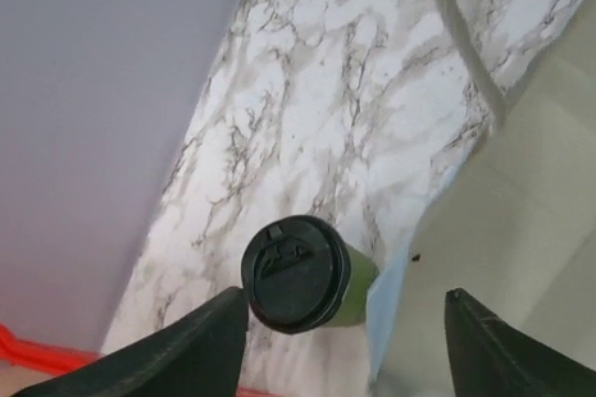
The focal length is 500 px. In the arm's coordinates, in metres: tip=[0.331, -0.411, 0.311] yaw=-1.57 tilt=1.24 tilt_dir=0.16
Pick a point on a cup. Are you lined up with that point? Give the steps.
Cup: at (305, 279)
Where the gripper would land if lowered straight down: (519, 364)
Error right in the picture ≈ -0.125 m
Error up in the picture ≈ 0.057 m
Picture right, in the arm's axes = (cos(yaw), sin(yaw)) = (cos(-1.57), sin(-1.57)) = (0.001, -1.000)
Picture up, in the arm's axes = (-sin(yaw), cos(yaw)) = (1.000, 0.001)
Move = error right * picture right + error up * picture up = -0.125 * (0.001, -1.000) + 0.057 * (1.000, 0.001) = (0.057, 0.125) m
Goal = tip + move = (0.331, -0.411) + (0.057, 0.125) = (0.388, -0.286) m
Length of the move = sqrt(0.057^2 + 0.125^2) = 0.137 m
Lined up (within 0.02 m)? 0.137 >= 0.02, so no
